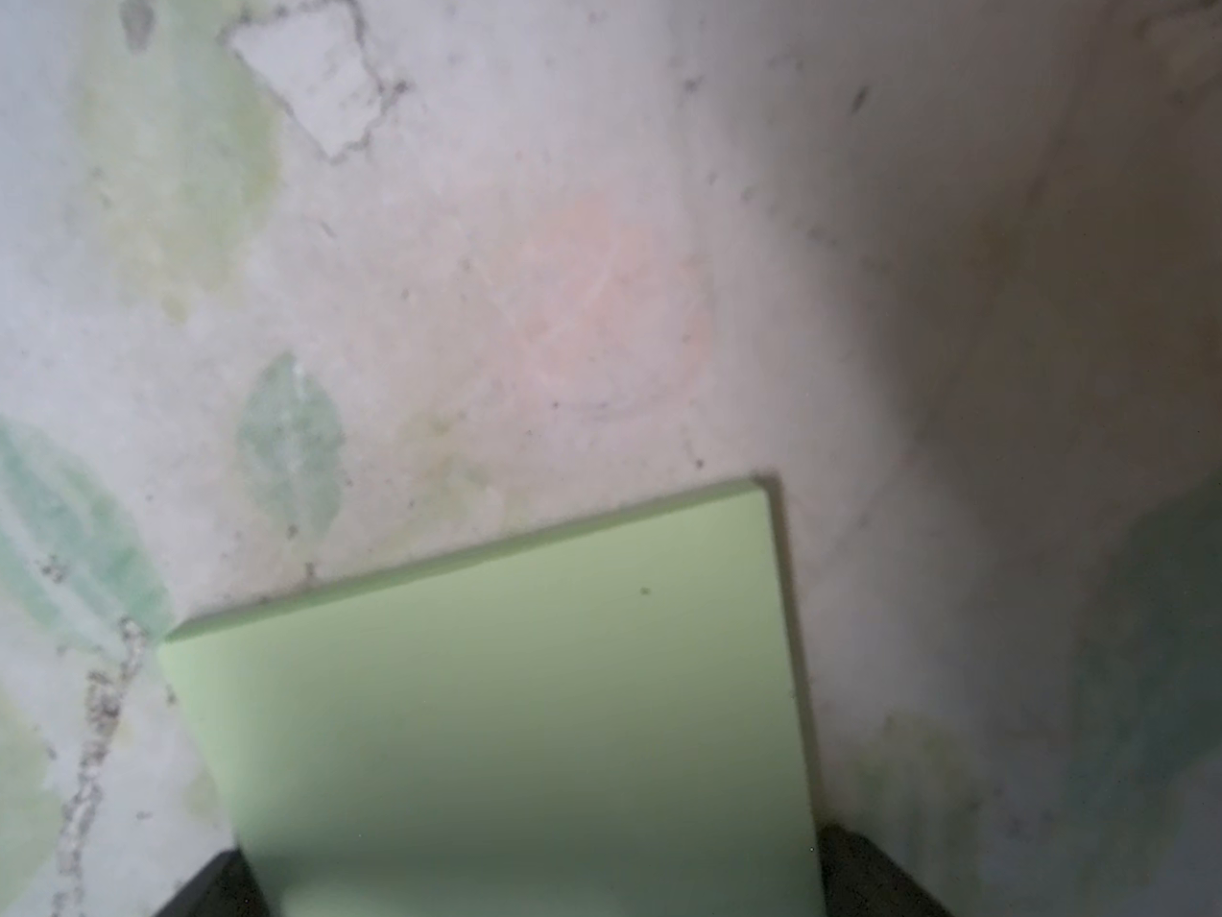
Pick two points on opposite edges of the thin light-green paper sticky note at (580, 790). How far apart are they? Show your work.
Real size ≈ 7.8 cm
Endpoints: (255, 873), (799, 735)
Size in the image = √((799 - 255)² + (873 - 735)²) = 561 px
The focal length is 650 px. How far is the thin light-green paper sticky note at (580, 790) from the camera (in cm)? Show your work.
Depth = focal length · real size / size in the image = 650 · 7.8 / 561 = 9.0 cm
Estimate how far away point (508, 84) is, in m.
0.070
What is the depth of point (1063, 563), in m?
0.082
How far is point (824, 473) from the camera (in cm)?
8.0
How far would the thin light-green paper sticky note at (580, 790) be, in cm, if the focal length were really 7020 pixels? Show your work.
Depth = focal length · real size / size in the image = 7020 · 7.8 / 561 = 97.6 cm
